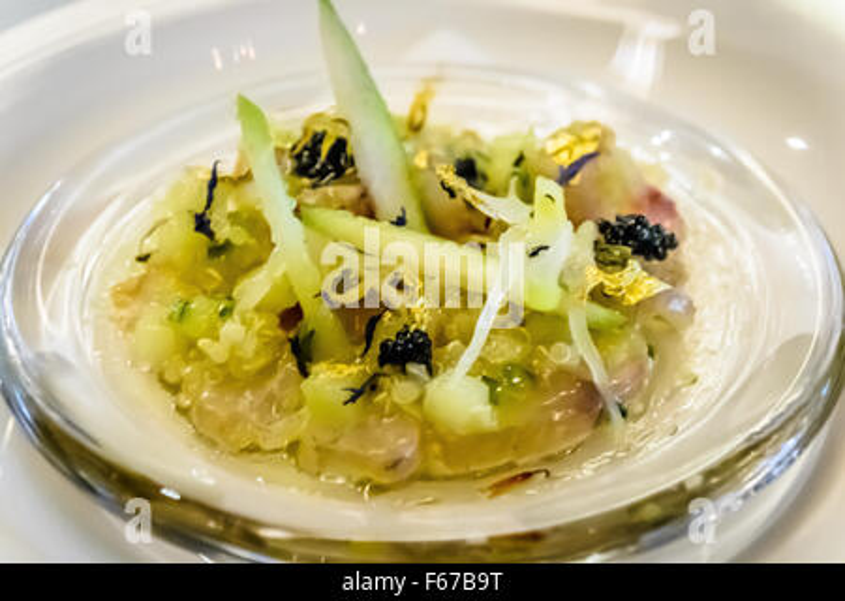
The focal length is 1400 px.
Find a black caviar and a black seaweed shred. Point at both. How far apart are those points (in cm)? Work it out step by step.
Black caviar: pixel (639, 235), depth ≈ 22.1 cm
Black seaweed shred: pixel (203, 215), depth ≈ 22.4 cm
Gap in the image plane ≈ 6.9 cm
Depth gap = 22.4 - 22.1 = 0.3 cm
Total distance = √(gap in the image plane² + depth gap²) = √(6.9² + 0.3²) = 6.9 cm
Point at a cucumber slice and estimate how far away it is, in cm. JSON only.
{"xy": [290, 233], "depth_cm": 21.4}
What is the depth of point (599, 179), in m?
0.23
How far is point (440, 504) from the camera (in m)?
0.20
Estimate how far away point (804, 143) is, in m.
0.28
